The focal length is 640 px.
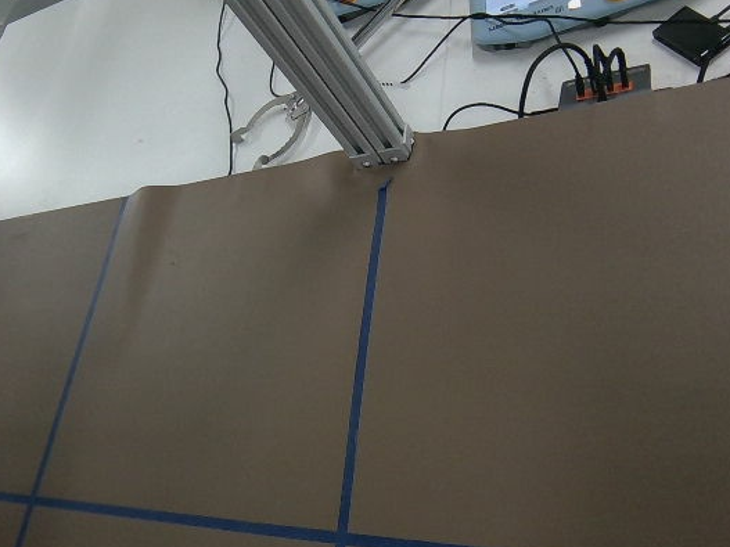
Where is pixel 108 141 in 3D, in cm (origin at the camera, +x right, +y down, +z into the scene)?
(-45.8, -23.5, 115.0)

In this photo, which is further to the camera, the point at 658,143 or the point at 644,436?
the point at 658,143

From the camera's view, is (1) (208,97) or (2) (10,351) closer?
(2) (10,351)

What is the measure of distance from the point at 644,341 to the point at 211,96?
819 millimetres

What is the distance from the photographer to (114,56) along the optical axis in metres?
1.277

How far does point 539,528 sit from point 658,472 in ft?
0.305

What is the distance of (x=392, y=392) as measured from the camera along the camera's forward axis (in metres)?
0.565

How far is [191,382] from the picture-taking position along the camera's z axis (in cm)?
67.7

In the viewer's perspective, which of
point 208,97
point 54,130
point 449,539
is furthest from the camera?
point 54,130

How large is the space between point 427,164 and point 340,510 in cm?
34.5

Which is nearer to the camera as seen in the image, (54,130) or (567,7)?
(567,7)

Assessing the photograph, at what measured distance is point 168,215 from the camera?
814mm

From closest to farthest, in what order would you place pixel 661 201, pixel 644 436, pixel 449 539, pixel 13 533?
pixel 644 436 → pixel 449 539 → pixel 661 201 → pixel 13 533

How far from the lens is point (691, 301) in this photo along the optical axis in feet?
1.588

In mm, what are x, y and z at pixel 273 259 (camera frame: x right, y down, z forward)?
(-100, -15, 699)

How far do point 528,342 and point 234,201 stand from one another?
0.402 meters

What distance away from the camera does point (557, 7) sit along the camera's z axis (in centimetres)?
76.4

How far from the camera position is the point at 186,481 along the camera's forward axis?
2.053 ft

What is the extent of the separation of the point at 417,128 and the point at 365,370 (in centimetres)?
37.1

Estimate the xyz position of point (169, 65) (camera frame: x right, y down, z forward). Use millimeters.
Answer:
(-353, -375, 1167)

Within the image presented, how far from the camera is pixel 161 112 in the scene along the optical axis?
111.2 centimetres

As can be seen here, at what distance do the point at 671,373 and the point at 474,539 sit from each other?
0.192 m

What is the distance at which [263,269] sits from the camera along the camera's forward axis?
70.0 cm
